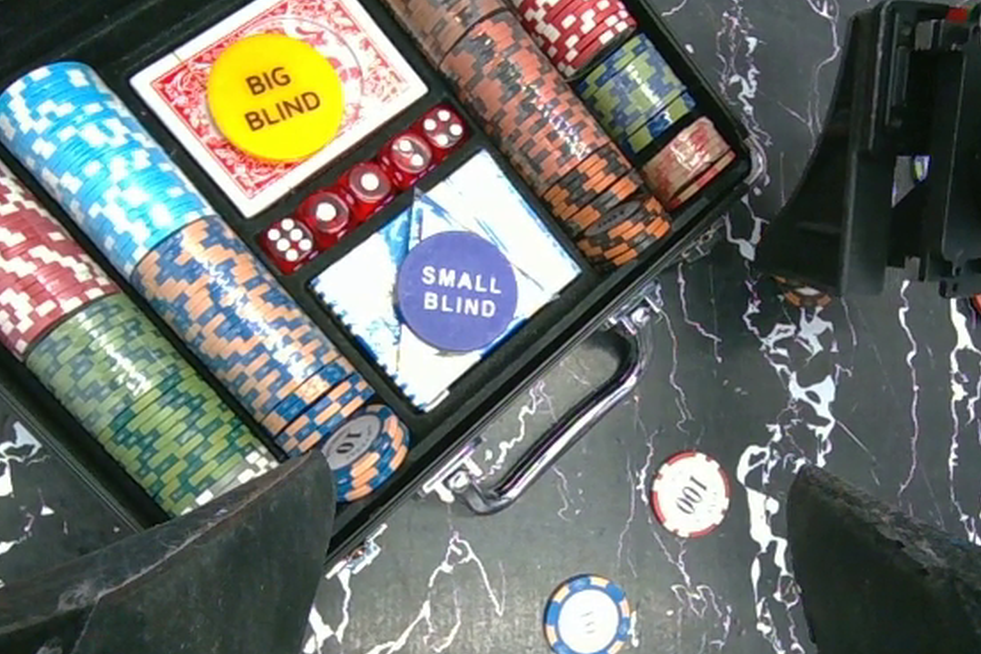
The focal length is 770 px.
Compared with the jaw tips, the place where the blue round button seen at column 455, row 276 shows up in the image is higher.
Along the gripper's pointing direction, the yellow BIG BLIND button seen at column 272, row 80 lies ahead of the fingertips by 18.9 centimetres.
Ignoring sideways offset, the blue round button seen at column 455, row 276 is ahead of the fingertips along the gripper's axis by 14.1 centimetres.
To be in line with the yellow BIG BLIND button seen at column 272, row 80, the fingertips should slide 10.7 centimetres to the left.
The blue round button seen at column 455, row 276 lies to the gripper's left.
